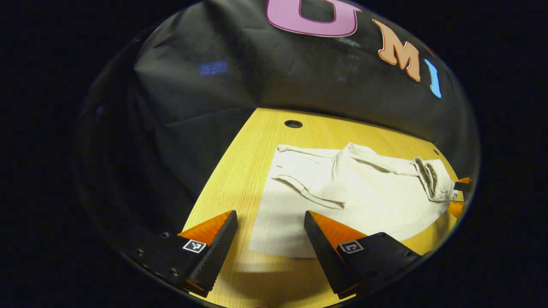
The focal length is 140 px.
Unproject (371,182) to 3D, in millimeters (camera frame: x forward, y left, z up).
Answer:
(191, -170, -51)

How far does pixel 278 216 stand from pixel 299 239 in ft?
0.130

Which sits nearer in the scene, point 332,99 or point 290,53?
point 290,53

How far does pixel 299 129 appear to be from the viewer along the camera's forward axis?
35.9 centimetres

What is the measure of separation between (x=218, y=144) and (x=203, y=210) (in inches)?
15.75

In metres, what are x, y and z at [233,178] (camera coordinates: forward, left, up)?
(0.197, 0.060, -0.038)

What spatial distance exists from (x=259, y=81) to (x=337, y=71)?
264 millimetres

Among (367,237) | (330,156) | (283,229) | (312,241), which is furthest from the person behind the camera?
(330,156)

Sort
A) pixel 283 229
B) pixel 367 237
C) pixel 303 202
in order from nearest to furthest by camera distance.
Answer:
pixel 367 237, pixel 283 229, pixel 303 202

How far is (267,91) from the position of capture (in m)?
0.424

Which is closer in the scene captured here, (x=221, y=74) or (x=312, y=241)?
(x=312, y=241)

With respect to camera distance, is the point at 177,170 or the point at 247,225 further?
the point at 177,170

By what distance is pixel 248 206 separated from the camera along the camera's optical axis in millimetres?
157

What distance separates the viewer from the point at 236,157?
24.2 cm

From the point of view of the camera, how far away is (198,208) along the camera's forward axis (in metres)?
0.144

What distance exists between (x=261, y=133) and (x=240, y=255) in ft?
0.938

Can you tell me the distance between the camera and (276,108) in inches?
19.02

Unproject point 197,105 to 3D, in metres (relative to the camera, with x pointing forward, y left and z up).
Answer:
(0.386, 0.262, 0.196)

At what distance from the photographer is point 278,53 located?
11.92 inches

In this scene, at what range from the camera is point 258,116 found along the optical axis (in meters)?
0.419

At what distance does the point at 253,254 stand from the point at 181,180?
474 mm

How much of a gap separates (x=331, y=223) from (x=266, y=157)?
0.569 ft

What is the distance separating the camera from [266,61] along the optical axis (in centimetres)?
32.9
